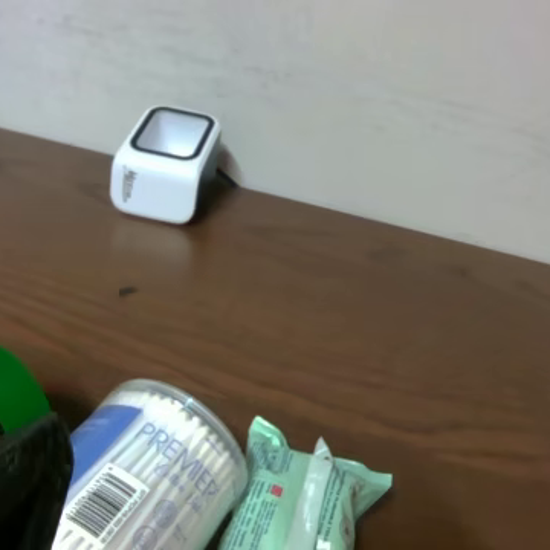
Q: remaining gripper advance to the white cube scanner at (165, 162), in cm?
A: approximately 42 centimeters
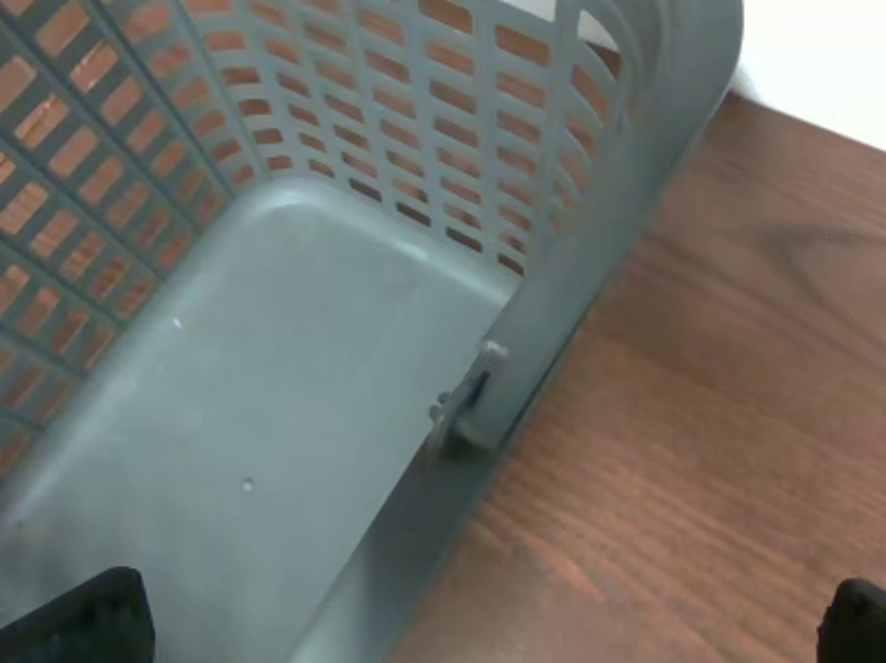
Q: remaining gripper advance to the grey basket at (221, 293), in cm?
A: approximately 36 centimeters
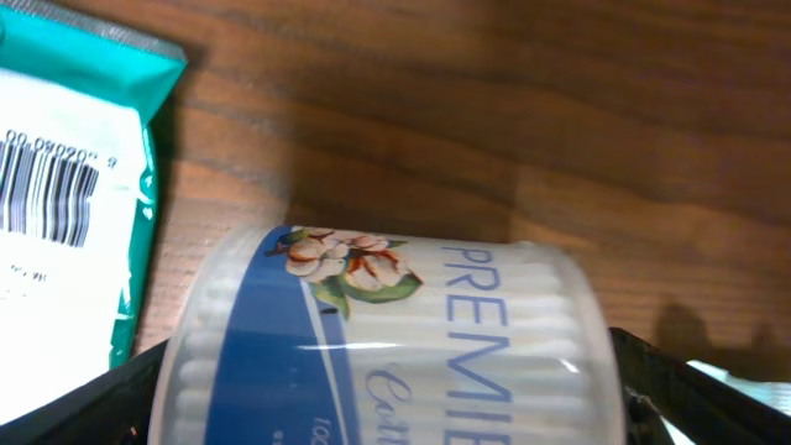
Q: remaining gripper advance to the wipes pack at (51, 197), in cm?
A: approximately 4 centimeters
